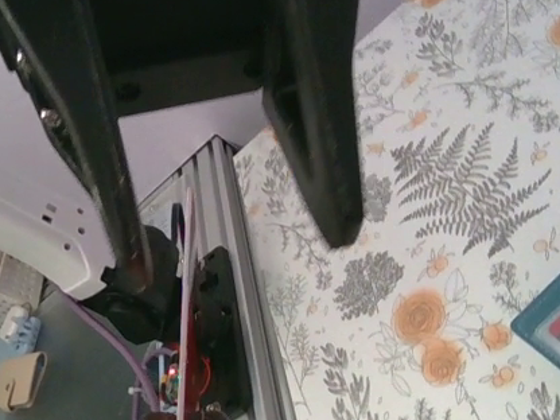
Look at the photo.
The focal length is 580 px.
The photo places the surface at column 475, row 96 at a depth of five hundred eleven millimetres.
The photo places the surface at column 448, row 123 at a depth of five hundred sixteen millimetres.
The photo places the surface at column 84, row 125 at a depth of one hundred fourteen millimetres.
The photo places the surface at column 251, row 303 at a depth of five hundred fifty-four millimetres.
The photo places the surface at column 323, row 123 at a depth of one hundred eighteen millimetres.
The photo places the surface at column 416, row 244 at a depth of four hundred sixty-nine millimetres.
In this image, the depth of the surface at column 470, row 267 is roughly four hundred twenty-six millimetres.
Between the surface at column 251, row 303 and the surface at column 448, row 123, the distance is two hundred thirty-five millimetres.
